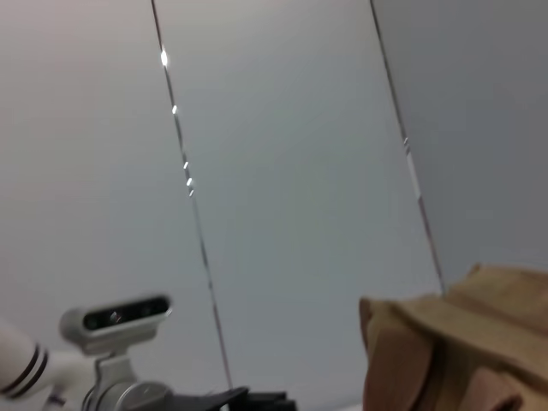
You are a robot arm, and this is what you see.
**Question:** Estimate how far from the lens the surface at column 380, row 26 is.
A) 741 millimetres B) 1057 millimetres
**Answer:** B

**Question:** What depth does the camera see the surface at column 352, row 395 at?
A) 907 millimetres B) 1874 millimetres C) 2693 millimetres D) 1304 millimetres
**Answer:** A

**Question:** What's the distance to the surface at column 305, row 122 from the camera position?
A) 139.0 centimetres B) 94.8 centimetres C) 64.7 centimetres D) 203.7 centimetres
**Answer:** B

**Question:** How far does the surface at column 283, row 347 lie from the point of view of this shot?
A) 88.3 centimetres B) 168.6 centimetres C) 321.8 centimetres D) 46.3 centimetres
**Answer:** A

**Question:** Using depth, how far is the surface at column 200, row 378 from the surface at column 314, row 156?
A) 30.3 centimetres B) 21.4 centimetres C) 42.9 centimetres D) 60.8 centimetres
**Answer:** C

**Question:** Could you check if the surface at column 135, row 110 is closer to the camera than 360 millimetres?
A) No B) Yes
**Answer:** A

